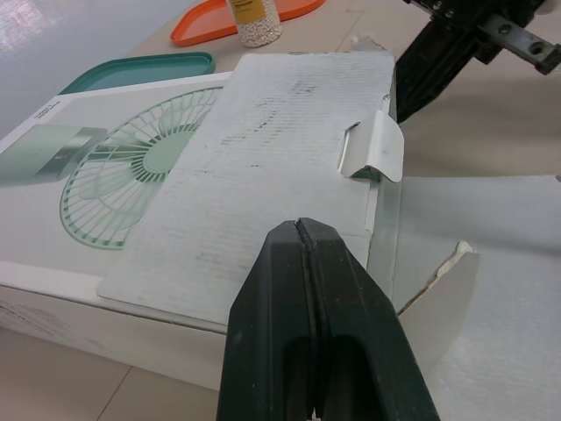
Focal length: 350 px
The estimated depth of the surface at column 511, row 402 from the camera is 12.7 cm.
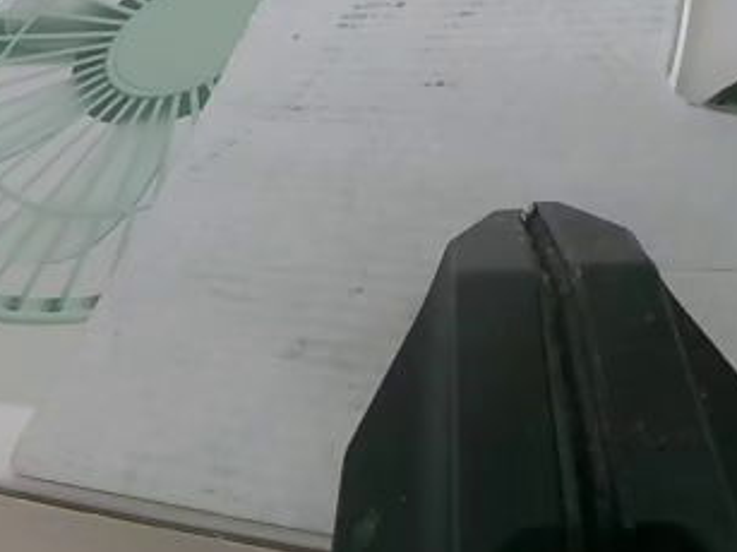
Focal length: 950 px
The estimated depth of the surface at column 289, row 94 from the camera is 12.8 cm.
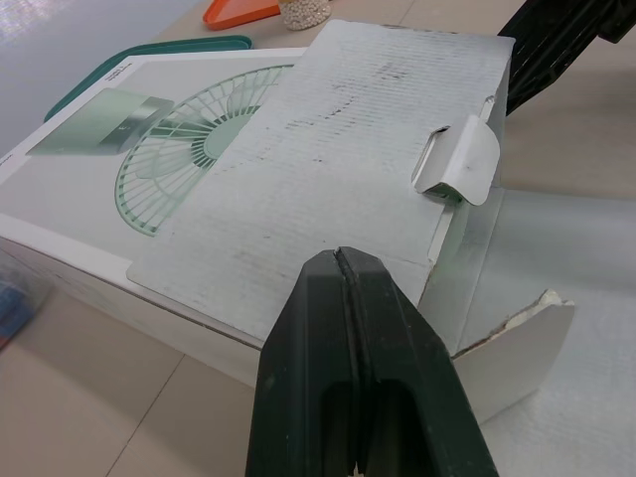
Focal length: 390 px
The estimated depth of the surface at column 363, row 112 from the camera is 13.8 cm.
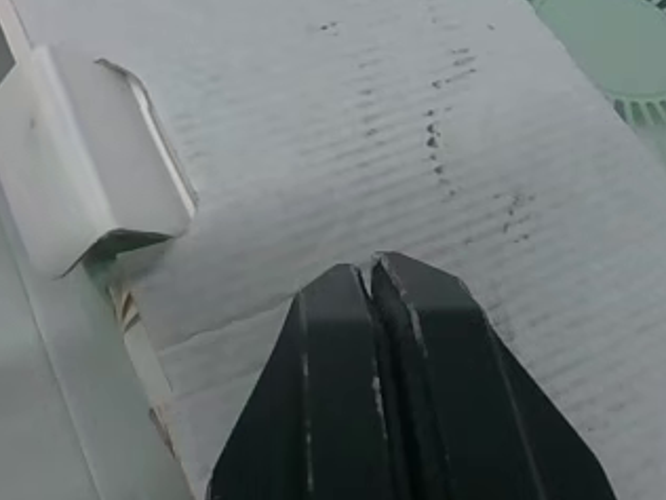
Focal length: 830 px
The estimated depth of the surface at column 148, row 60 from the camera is 11.3 cm.
